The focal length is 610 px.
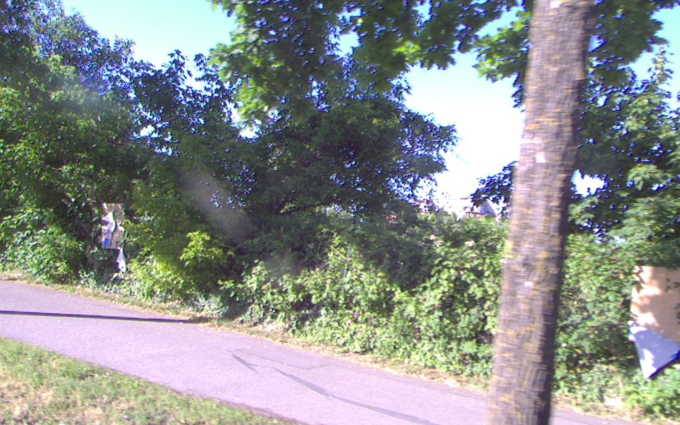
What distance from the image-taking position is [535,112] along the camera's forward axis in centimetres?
271

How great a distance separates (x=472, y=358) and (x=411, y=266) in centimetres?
154

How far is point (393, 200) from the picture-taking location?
11.3 metres

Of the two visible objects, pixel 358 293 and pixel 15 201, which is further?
pixel 15 201

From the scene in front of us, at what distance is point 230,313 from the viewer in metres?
10.2

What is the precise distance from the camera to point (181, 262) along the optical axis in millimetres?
10541

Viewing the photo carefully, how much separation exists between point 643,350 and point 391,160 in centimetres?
553

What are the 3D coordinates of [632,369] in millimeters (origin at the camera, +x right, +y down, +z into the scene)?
(3503, 1802, 7090)

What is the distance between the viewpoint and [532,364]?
2554mm

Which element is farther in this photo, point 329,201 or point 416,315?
point 329,201

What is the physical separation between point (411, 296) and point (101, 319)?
4.75 meters

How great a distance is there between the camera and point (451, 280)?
8.09m

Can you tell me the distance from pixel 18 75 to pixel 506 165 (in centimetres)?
817

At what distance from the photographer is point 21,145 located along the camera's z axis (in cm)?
1383

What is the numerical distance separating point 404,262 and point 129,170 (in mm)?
6721

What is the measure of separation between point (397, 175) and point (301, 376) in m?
5.20

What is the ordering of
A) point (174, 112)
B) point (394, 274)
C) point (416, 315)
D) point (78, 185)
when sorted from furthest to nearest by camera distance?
point (78, 185)
point (174, 112)
point (394, 274)
point (416, 315)

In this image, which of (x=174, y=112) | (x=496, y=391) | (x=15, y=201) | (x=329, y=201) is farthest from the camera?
(x=15, y=201)

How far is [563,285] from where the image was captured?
102 inches

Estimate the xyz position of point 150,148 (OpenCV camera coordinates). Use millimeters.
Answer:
(-4422, -1420, 14635)

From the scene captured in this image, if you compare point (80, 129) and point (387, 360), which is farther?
point (80, 129)

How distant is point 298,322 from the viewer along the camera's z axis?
950 centimetres

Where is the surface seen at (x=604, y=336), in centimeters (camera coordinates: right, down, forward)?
(313, 140, 705)
